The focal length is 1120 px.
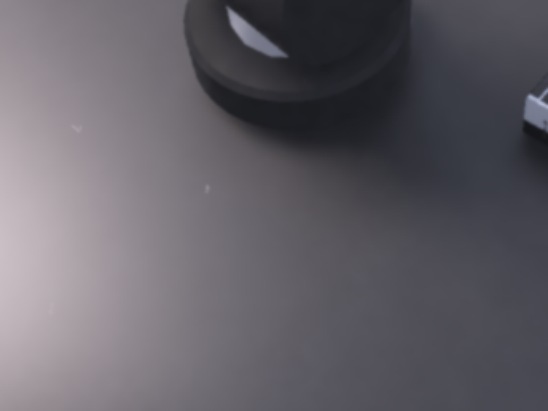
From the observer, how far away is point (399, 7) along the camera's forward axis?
2.111 ft

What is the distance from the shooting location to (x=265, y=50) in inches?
24.92

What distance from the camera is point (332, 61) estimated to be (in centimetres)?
62.8

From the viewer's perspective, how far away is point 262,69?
630mm

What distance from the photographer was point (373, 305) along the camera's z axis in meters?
0.58

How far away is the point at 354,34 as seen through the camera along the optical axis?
60.7 cm
